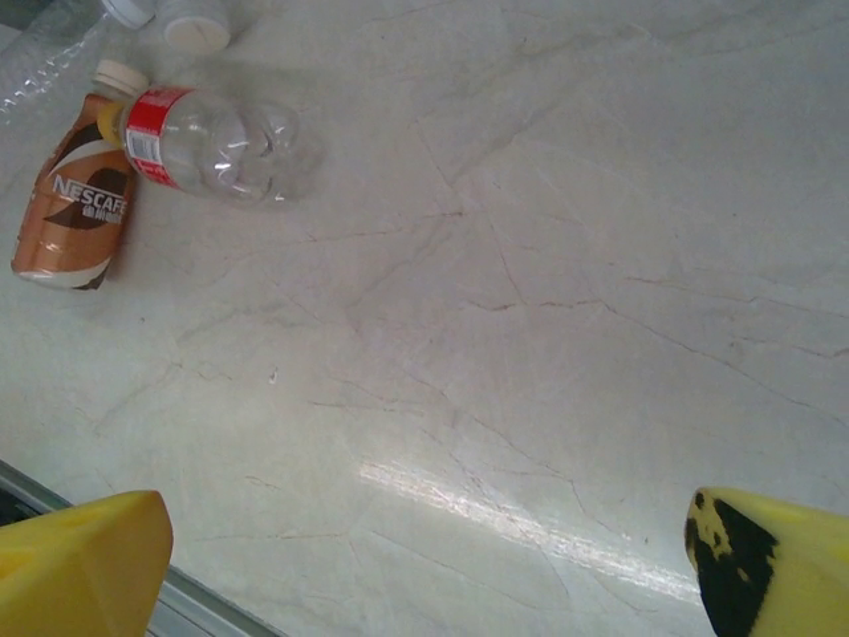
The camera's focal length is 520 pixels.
gripper centering move for the white bottle cap at (113,73) (inches; use signs: + is right and down) ... -8.7, -2.7
the brown bottle at (81,202) horizontal offset from tool tip (inches; count right as positive) ... -9.1
the brown bottle at (81,202) ahead of fingertips along the gripper's pointing direction (inches) ... 11.0
axial distance tip to the white bottle cap at (113,73) (inches) ... 13.4
